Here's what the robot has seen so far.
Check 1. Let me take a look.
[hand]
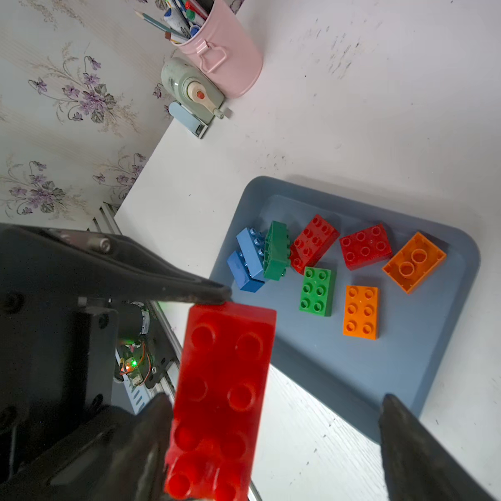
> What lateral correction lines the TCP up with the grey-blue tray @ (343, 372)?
Right 0.079 m.
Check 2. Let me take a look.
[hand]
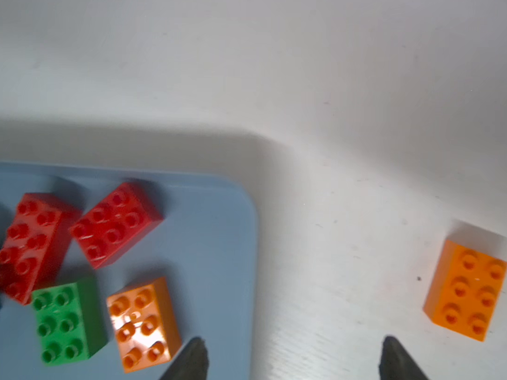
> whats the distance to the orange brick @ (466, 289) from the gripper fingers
0.141 m.
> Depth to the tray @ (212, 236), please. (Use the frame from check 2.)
0.221 m.
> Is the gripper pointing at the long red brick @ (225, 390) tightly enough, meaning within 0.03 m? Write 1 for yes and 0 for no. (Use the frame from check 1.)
1
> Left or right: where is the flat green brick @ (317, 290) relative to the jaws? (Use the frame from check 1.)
Right.
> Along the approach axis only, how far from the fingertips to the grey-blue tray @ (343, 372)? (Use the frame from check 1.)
0.152 m.
